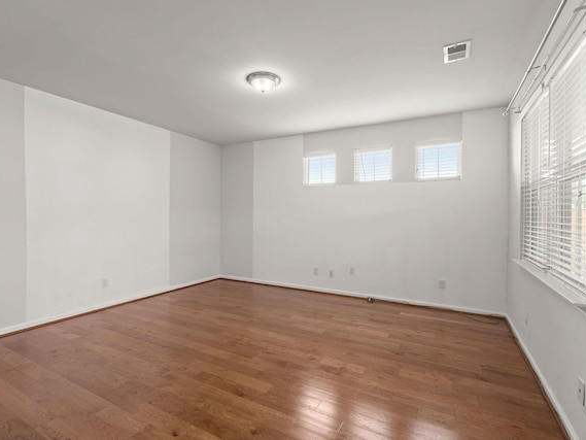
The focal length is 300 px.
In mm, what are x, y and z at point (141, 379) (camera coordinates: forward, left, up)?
(2263, 1179, -1239)

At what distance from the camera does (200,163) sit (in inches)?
222

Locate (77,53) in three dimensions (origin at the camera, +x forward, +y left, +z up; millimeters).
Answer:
(2550, 1898, 1469)

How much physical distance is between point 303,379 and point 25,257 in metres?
3.33

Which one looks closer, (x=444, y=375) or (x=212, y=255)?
(x=444, y=375)

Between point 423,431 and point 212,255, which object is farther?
point 212,255

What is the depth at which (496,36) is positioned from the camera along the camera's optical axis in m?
2.37

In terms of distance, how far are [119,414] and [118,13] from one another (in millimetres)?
2712

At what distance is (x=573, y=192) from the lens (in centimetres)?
192

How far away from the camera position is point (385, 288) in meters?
4.56

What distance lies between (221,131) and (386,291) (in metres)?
3.75

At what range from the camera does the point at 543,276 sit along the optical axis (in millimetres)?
2342

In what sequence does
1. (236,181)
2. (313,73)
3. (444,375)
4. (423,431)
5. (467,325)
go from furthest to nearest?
(236,181) > (467,325) > (313,73) > (444,375) > (423,431)

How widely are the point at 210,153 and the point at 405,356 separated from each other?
16.0ft

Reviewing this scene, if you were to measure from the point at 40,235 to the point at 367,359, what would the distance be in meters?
3.83

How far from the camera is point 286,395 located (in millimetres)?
2099

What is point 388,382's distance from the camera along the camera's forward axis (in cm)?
229

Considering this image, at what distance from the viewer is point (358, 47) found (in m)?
2.52

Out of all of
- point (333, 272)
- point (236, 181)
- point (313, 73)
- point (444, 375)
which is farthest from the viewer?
point (236, 181)

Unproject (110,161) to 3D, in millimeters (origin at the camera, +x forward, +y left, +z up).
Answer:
(4125, 2593, 834)

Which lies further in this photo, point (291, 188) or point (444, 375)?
point (291, 188)

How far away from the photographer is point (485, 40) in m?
2.42

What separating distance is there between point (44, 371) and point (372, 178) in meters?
4.45
